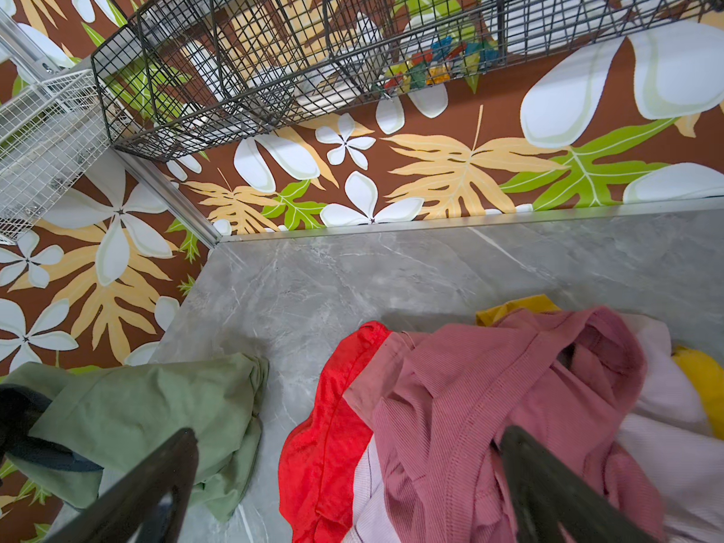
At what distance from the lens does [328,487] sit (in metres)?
0.314

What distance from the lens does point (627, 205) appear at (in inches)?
17.34

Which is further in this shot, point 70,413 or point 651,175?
point 651,175

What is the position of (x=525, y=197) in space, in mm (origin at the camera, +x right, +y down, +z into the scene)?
(253, -109, 489)

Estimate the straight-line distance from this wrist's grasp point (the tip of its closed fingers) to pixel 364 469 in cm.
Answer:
25.2

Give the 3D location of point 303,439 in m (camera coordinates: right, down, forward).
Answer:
(-0.068, 0.181, 0.349)

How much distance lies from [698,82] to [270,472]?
64.3 centimetres

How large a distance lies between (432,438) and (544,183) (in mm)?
395

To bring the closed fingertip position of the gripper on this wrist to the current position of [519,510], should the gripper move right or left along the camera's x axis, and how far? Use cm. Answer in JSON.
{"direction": "right", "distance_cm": 4.8}

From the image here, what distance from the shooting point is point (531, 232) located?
462 mm

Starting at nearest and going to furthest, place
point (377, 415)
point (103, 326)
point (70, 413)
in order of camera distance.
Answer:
point (377, 415) → point (70, 413) → point (103, 326)

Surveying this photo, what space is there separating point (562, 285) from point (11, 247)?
0.853 metres

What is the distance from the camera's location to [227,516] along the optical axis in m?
0.391

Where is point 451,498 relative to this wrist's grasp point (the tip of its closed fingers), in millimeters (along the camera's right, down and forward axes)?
(67, 95, 119)

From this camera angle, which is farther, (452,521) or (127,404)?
(127,404)

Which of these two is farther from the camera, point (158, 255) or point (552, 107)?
point (158, 255)

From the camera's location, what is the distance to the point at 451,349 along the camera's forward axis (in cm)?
29.2

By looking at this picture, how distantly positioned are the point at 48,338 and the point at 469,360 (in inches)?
28.13

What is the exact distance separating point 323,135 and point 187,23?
21.9 cm

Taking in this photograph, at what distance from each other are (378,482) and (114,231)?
2.262ft

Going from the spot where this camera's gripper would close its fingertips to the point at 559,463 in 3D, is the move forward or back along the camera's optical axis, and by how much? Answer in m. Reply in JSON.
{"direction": "back", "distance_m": 0.018}

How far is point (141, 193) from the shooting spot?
0.670m

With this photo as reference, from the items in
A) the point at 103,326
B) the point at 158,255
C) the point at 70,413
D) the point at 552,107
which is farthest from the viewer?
the point at 158,255

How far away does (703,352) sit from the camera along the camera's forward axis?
12.57 inches

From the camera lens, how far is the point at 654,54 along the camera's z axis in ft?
1.050

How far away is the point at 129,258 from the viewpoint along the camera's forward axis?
648 millimetres

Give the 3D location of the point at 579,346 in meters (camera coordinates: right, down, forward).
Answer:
(0.192, 0.062, 0.281)
